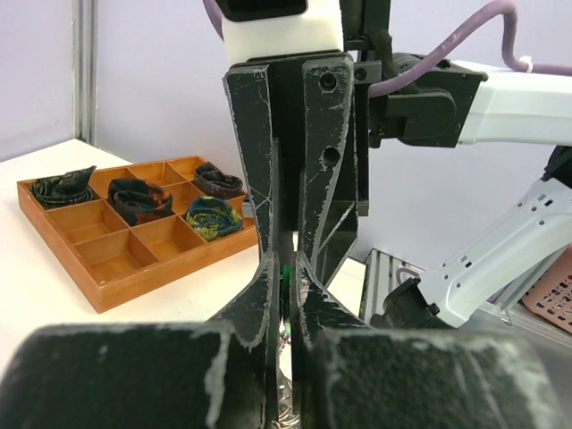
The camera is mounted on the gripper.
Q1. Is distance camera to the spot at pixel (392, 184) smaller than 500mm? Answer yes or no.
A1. No.

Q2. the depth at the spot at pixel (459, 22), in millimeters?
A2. 555mm.

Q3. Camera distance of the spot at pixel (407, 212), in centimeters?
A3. 72.4cm.

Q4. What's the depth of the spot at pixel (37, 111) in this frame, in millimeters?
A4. 695mm.

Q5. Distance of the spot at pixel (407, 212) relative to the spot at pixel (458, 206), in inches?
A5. 3.8in.

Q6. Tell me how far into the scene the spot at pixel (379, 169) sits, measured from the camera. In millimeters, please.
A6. 697mm.

